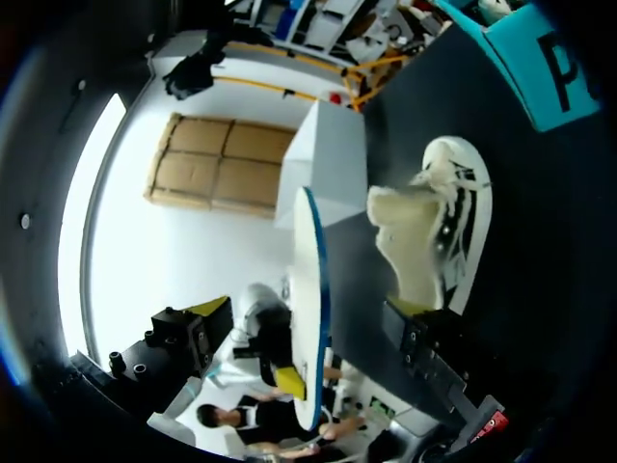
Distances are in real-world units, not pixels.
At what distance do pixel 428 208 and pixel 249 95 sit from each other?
82.21 inches

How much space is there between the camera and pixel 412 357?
0.222 ft

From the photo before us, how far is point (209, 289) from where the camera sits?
4.412ft

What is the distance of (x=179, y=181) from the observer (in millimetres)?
1303

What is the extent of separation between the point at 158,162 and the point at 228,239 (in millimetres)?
883

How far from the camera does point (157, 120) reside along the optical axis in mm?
1390

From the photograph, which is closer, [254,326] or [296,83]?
[254,326]

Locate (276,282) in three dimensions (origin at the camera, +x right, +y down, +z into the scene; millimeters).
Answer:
(-247, 409, 1521)

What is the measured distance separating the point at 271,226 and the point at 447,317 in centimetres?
154.3

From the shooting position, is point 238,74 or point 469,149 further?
point 238,74

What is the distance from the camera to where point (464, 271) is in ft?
0.56

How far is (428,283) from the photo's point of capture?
235mm

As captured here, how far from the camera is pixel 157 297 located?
3.862 feet

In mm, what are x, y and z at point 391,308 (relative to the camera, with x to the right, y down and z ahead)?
(43, 41, 94)

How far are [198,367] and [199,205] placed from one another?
1517 millimetres

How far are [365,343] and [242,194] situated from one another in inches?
51.89

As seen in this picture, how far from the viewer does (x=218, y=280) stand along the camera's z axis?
138.0cm

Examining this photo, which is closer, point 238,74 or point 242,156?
point 242,156

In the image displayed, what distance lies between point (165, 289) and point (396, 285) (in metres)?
1.56

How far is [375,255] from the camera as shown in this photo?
39.3cm

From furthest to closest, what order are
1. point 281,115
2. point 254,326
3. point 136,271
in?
point 281,115
point 136,271
point 254,326

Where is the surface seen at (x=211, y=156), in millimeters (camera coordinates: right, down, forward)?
(-757, -563, 1405)

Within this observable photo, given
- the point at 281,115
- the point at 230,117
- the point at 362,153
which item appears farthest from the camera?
the point at 281,115
